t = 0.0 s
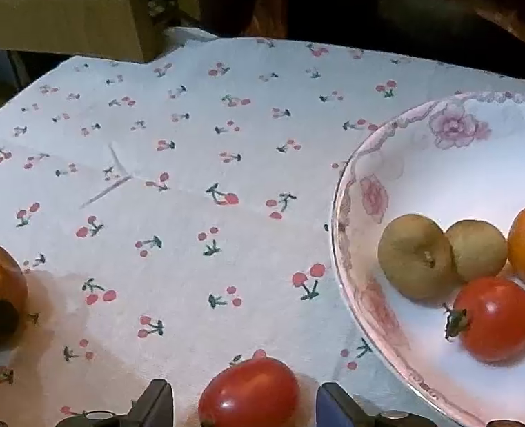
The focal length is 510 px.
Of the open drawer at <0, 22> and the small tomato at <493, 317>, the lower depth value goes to the small tomato.
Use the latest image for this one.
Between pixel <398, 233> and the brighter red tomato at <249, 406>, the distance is sixty-seven millimetres.
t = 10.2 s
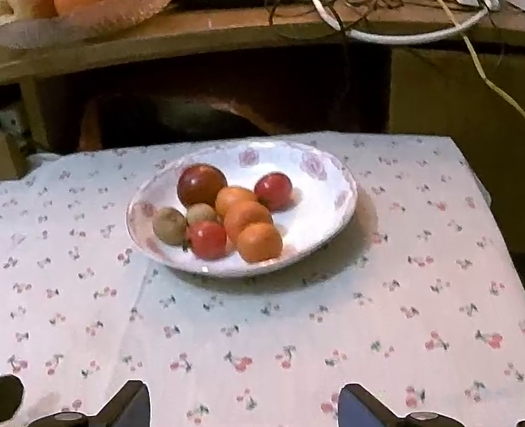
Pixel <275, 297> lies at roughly three hundred two millimetres from the camera.
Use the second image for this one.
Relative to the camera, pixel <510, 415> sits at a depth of two hundred eleven millimetres.
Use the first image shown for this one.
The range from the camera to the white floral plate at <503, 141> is one hundred ninety-nine millimetres.
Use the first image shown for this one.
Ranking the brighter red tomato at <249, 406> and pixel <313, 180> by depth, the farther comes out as pixel <313, 180>.
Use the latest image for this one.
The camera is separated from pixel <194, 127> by five hundred fifty-six millimetres.
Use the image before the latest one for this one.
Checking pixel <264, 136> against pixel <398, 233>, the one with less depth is pixel <398, 233>.
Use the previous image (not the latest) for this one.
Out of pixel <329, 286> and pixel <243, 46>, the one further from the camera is pixel <243, 46>.
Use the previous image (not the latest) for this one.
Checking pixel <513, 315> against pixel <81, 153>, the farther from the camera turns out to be pixel <81, 153>.
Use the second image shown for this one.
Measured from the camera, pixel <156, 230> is three hundred thirty-nine millimetres away.
